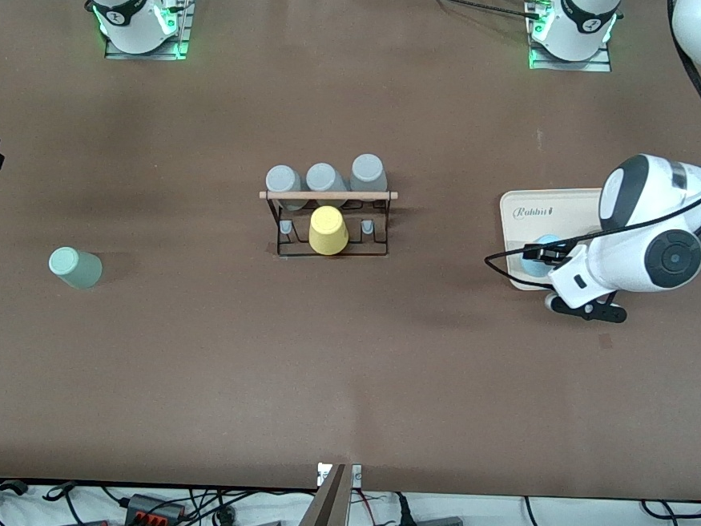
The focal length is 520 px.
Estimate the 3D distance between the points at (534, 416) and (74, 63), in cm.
130.2
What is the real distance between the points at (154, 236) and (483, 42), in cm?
90.1
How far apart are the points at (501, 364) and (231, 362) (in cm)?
53.4
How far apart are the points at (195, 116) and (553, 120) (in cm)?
82.9
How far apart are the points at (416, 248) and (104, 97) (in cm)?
81.4
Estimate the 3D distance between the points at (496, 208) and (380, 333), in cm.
37.2
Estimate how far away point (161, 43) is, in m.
1.282
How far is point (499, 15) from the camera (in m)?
1.309
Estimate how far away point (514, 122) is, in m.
1.207
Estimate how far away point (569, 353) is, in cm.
103.9
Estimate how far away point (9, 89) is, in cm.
124.2
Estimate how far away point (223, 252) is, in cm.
111.0
